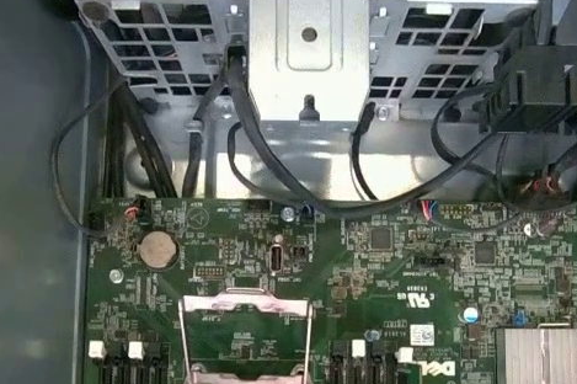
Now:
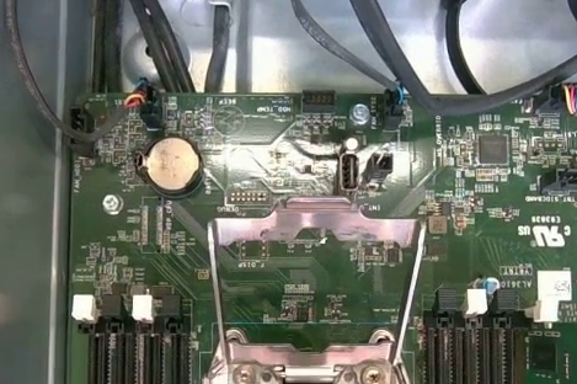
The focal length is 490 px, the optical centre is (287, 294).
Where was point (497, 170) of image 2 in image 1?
[383, 253]
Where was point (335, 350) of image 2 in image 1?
[264, 379]
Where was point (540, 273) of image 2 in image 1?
[412, 326]
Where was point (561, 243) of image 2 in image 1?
[427, 305]
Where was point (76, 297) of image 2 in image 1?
[91, 342]
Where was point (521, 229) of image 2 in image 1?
[399, 295]
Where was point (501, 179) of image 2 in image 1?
[386, 260]
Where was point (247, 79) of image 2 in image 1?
[213, 182]
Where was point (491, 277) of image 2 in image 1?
[374, 329]
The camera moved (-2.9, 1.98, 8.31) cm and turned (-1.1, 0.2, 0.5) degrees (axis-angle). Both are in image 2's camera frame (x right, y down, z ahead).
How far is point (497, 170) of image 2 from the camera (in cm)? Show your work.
In image 1: (383, 253)
Lens distortion: small
With the camera's turn undone = (383, 253) rotated by (1.1, -0.2, -0.5) degrees = (381, 243)
Parallax in x = 381 − 497 = -116 px
Pixels from centre = 381 − 287 = 94 px
Depth = (focal length × move right − pixels from centre × move ahead) / parallax = (490 × (-2.9) − 94 × 8.31) / (-116) = (-1421 − 781.14) / (-116) = -2202.14 / (-116) = 19.0 cm
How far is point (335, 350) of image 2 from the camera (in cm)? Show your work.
In image 1: (264, 379)
Lens distortion: small
With the camera's turn undone = (264, 379) rotated by (1.1, -0.2, -0.5) degrees = (263, 370)
Parallax in x = 263 − 335 = -72 px
Pixels from centre = 263 − 287 = -24 px
Depth = (focal length × move right − pixels from centre × move ahead) / parallax = (490 × (-2.9) − (-24) × 8.31) / (-72) = (-1421 − (-199.44)) / (-72) = -1221.56 / (-72) = 17.0 cm
